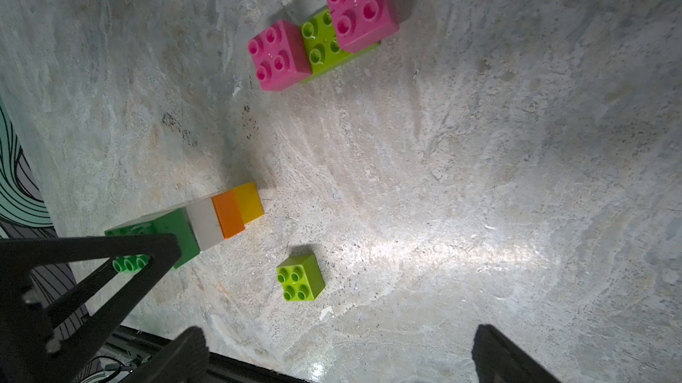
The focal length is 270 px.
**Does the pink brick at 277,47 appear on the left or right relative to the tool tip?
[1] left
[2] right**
1

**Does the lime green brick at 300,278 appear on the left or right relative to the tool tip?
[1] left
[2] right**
1

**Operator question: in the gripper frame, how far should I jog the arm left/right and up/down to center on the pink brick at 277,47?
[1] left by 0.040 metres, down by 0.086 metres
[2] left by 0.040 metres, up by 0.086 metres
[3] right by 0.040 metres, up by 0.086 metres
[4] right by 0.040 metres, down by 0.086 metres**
2

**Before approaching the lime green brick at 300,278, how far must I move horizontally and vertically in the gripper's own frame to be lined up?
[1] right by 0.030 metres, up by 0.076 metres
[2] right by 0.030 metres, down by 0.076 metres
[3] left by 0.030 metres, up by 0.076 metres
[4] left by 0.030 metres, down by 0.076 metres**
4

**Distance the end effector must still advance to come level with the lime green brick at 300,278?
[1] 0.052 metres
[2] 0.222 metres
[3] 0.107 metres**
3

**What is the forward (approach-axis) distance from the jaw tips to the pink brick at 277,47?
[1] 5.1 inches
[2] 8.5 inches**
1

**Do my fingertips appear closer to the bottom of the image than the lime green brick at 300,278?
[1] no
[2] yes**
2

